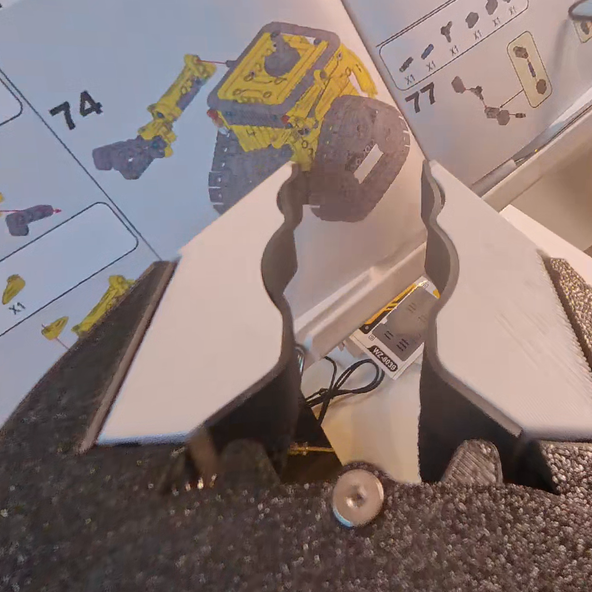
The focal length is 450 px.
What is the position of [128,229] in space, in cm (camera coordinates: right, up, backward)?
(-4.9, 2.2, -14.5)

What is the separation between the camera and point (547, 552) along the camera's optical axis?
0.050m

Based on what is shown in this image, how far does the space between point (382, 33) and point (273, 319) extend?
120 millimetres

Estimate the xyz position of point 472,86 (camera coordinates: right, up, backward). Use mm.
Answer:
(69, 82, -155)

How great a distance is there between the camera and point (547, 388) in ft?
0.220

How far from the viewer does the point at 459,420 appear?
0.240 ft

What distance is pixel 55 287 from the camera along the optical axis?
14.8 cm

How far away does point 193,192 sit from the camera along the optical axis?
143 mm

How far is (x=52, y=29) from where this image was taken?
0.400ft

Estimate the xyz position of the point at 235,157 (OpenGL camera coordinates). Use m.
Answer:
(-0.018, 0.045, -0.141)

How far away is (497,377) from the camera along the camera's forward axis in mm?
70

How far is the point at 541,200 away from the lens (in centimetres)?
34.6

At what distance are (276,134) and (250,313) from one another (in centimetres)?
7.8

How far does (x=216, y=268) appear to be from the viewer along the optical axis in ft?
0.315
